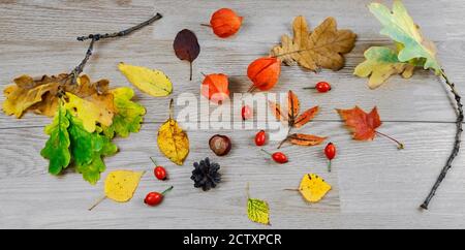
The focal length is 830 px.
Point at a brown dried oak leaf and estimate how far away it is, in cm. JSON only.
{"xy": [315, 45], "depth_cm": 119.7}
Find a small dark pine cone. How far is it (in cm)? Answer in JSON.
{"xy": [206, 175], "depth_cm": 111.5}
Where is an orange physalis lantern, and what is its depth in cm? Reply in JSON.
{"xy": [225, 23], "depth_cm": 120.6}
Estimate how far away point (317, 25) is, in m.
1.227
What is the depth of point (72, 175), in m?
1.133
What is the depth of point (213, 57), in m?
1.209
